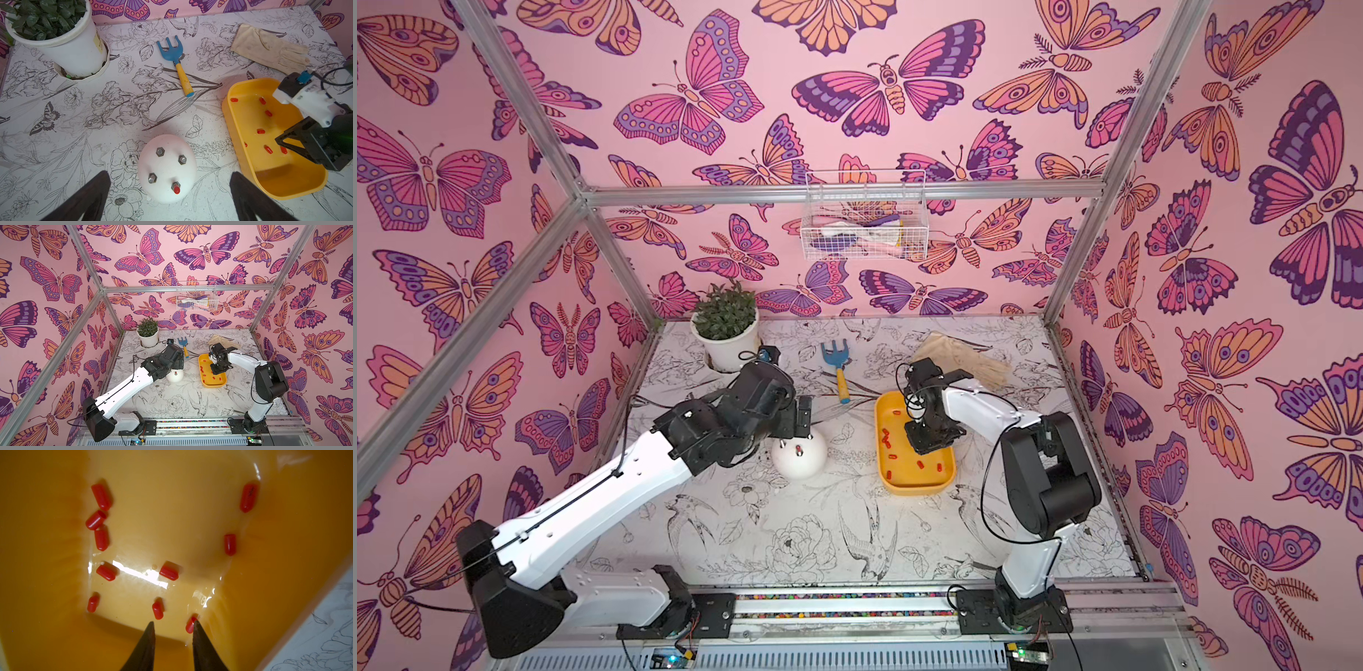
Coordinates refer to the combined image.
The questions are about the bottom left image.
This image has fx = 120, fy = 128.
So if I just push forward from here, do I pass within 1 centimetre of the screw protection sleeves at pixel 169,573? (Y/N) N.
